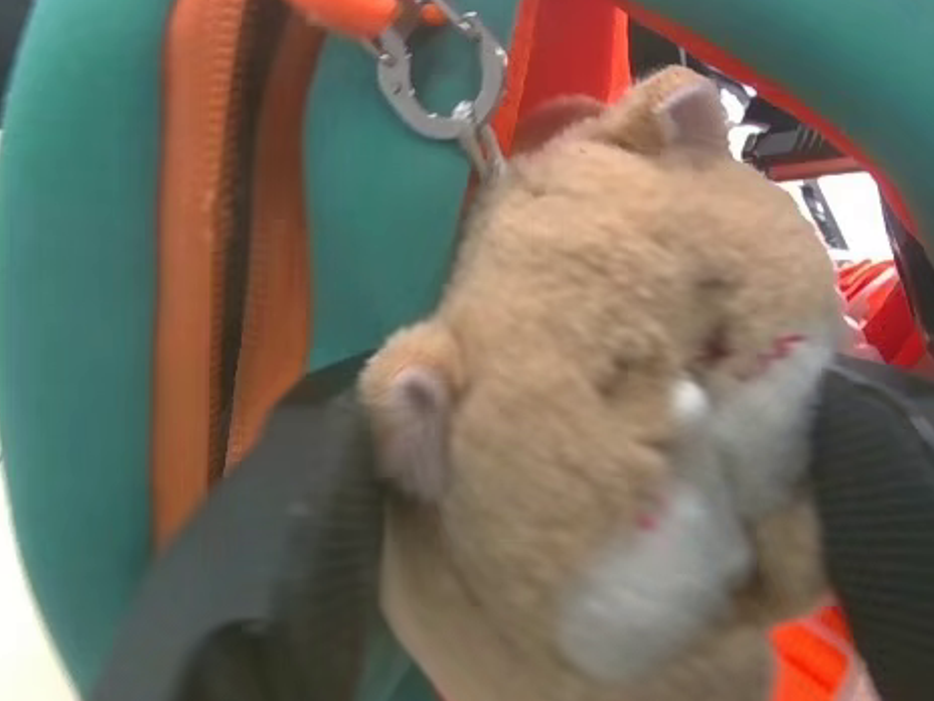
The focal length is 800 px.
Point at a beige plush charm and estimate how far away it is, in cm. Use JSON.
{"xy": [631, 478], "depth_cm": 8.1}
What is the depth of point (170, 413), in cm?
9.7
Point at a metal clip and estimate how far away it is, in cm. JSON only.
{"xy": [429, 45], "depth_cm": 9.0}
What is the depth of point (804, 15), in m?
0.097
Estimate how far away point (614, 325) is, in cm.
8.4
